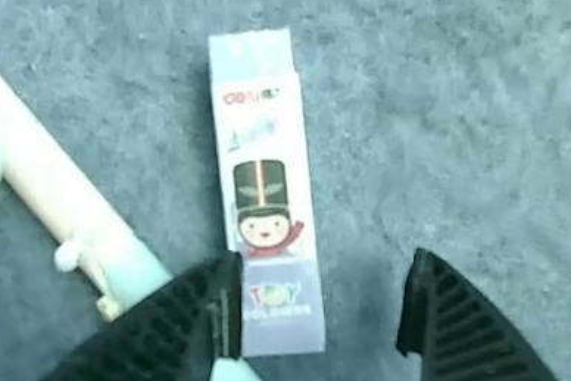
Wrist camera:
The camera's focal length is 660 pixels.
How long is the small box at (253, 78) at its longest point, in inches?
2.6 inches
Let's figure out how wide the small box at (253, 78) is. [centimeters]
1.8 centimeters
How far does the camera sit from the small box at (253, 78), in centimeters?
13.5 centimeters
